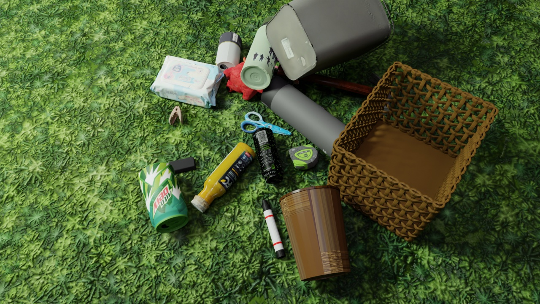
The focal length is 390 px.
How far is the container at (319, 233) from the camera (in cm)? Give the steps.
Opposite edges: (308, 187), (326, 278)
Real span parallel to the image plane ≈ 19.0 cm
Apparent span = √((326 - 308)² + (278 - 187)²) = 93 px
Distance from the camera = focal length × real span / apparent span = 390 × 19.0 / 93 = 79.7 cm
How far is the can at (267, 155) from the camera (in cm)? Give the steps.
Opposite edges: (260, 128), (275, 183)
Real span parallel to the image plane ≈ 13.7 cm
Apparent span = √((275 - 260)² + (183 - 128)²) = 57 px
Distance from the camera = focal length × real span / apparent span = 390 × 13.7 / 57 = 93.7 cm
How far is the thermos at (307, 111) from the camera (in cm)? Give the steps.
Opposite edges: (267, 87), (335, 139)
Real span parallel to the image plane ≈ 21.2 cm
Apparent span = √((335 - 267)² + (139 - 87)²) = 86 px
Distance from the camera = focal length × real span / apparent span = 390 × 21.2 / 86 = 96.1 cm
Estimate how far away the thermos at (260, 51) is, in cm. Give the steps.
Opposite edges: (268, 21), (245, 85)
Real span parallel to the image plane ≈ 17.6 cm
Apparent span = √((268 - 245)² + (85 - 21)²) = 68 px
Distance from the camera = focal length × real span / apparent span = 390 × 17.6 / 68 = 100.9 cm
